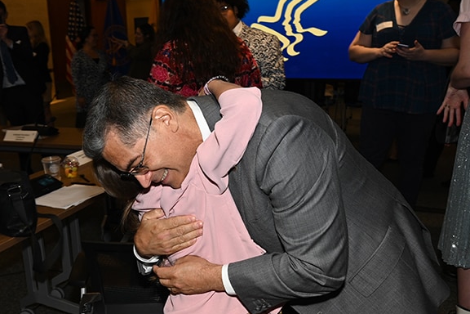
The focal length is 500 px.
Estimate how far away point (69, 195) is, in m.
2.393
